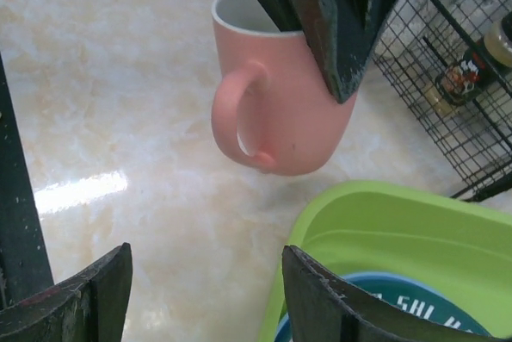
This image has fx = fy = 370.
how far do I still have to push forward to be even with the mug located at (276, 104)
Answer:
That'd be 0.081 m.
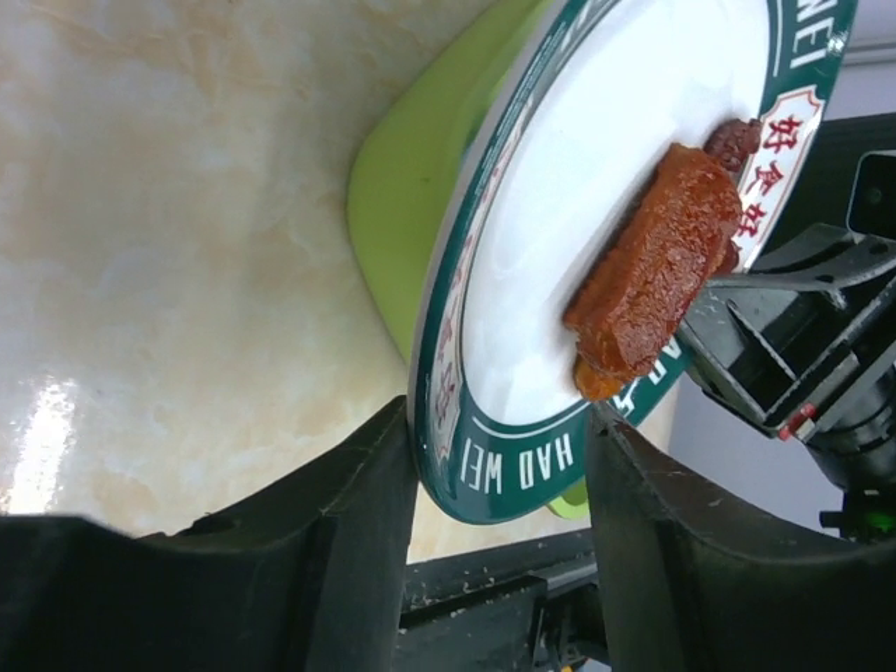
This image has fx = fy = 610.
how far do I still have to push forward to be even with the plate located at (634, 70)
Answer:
That'd be 0.066 m.
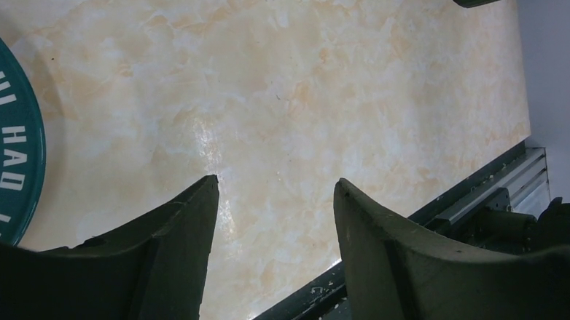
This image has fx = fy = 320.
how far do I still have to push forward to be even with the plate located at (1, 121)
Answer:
That'd be 0.033 m.
